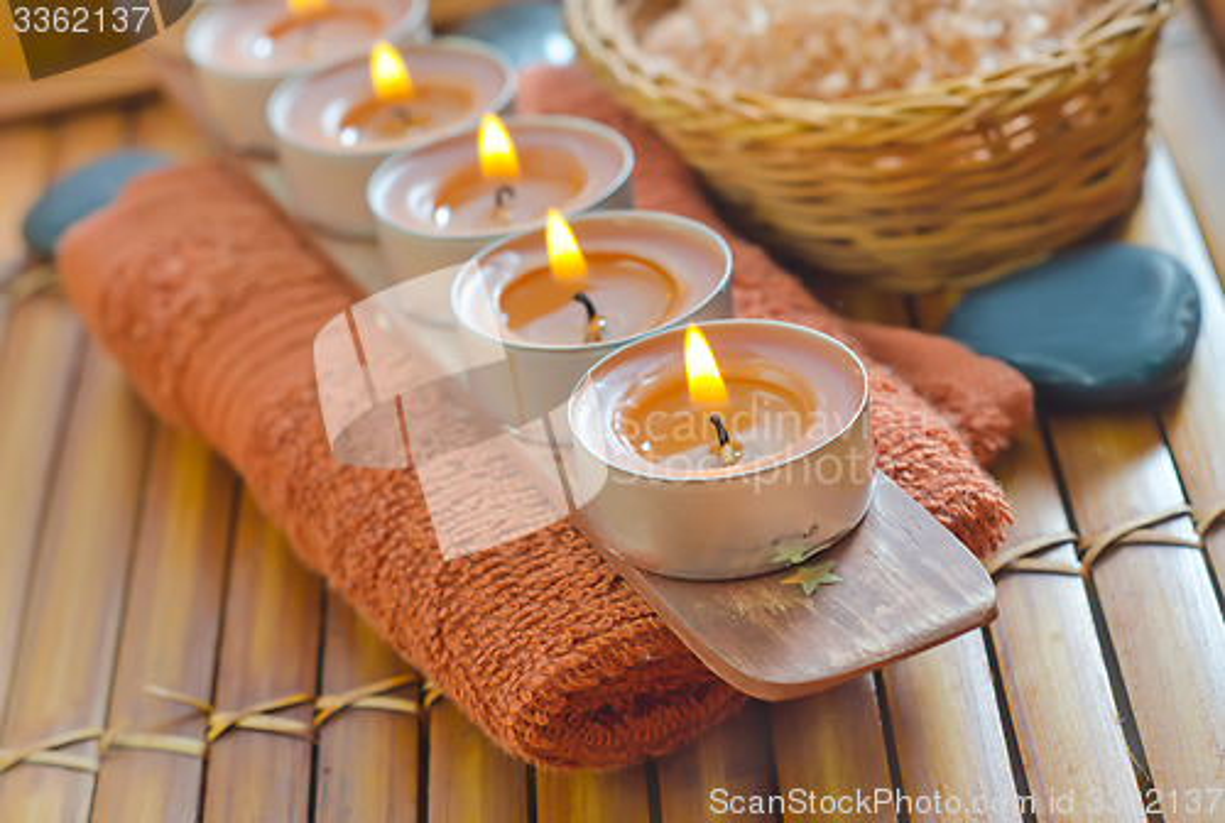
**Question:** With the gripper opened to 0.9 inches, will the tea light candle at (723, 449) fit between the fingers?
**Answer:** no

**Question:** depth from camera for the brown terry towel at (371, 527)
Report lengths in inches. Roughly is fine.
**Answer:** It's about 13 inches away.

